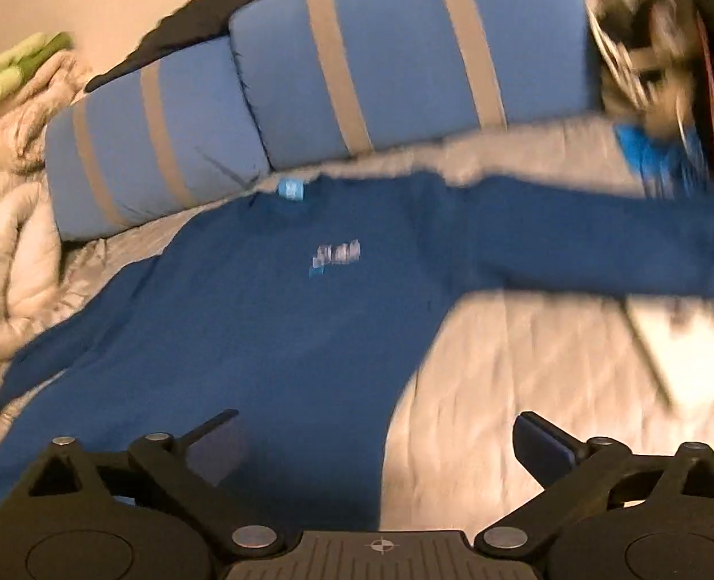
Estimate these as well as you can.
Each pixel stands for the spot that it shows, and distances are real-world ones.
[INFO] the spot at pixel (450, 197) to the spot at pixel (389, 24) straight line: 29.6 centimeters.
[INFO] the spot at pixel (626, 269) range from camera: 32.2 centimeters.
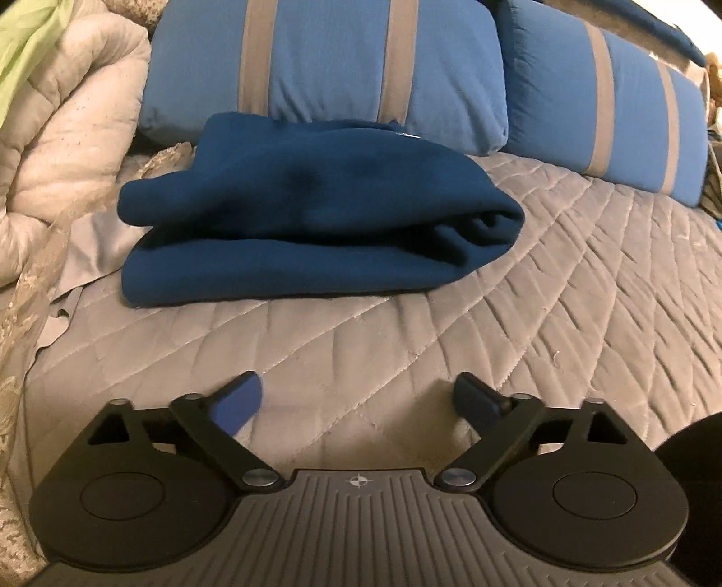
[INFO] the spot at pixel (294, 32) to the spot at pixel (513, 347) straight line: 45.8 centimeters.
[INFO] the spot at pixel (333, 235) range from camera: 18.7 centimeters.
